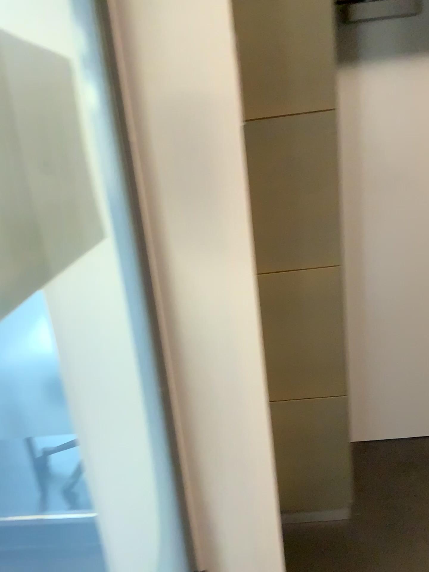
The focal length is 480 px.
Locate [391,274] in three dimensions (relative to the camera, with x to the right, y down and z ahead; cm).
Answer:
(80, -2, 215)

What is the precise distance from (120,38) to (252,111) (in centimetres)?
48

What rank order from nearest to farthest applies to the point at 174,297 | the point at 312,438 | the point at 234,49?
the point at 234,49 → the point at 174,297 → the point at 312,438

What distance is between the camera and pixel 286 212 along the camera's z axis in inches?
63.0

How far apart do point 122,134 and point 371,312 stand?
1536 millimetres

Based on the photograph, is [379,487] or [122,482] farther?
[379,487]

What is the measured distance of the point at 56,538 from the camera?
1.95 meters

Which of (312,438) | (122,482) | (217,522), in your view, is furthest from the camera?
(312,438)

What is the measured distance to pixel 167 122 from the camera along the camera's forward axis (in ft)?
3.67

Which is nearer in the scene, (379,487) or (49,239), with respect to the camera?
(49,239)

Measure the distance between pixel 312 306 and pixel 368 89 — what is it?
37.3 inches

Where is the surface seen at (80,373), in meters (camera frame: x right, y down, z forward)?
(-0.22, 0.16, 0.80)

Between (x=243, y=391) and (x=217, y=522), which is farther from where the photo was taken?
(x=217, y=522)

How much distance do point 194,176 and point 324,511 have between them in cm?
152

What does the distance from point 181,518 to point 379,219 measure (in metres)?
1.45

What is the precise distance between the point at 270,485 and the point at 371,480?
932mm

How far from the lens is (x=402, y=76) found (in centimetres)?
192

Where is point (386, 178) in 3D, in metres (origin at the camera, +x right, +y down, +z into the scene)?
(0.74, -0.43, 2.04)

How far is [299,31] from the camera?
1.45 meters

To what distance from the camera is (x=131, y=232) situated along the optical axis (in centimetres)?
118

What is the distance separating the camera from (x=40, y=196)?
2.46 feet

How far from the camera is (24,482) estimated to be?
6.91 feet

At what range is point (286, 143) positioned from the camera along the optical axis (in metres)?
1.55
